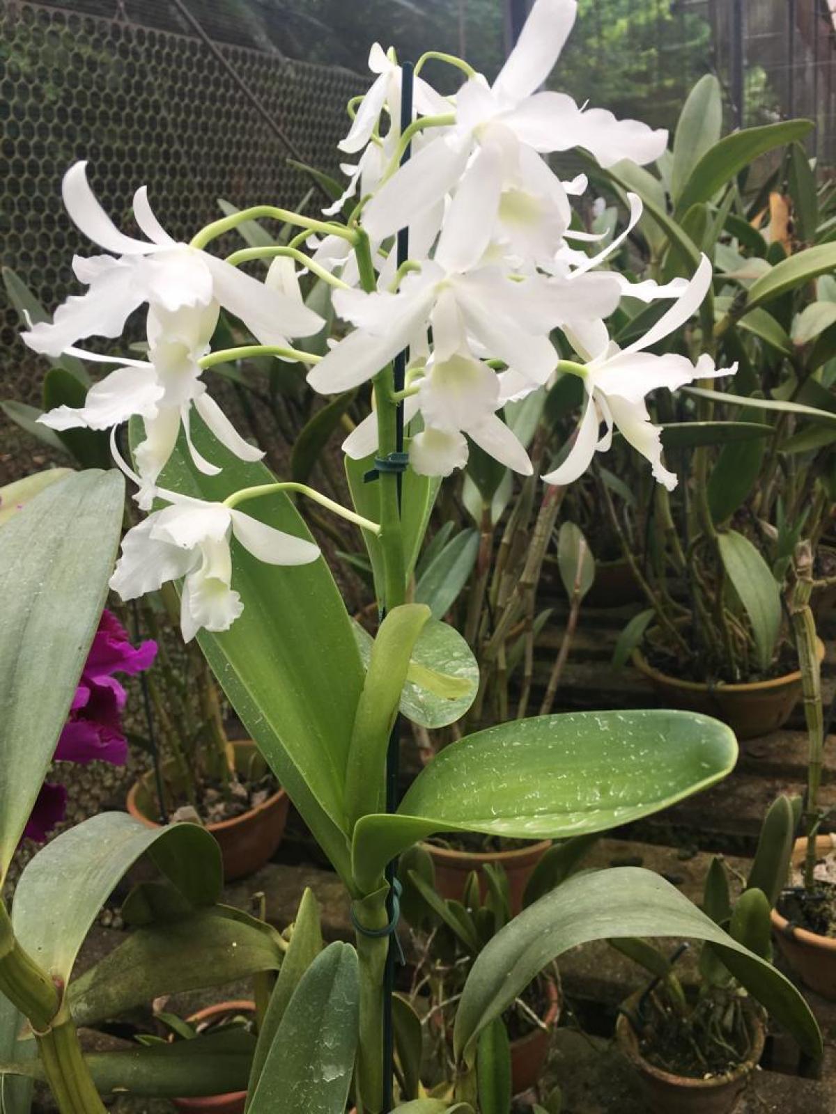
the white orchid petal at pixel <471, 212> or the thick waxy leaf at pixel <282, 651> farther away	The thick waxy leaf.
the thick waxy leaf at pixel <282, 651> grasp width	6.3 cm.
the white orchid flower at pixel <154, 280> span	9.0 cm.
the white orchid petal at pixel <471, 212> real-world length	4.5 cm.
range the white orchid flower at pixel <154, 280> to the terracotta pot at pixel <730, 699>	87.5 cm.
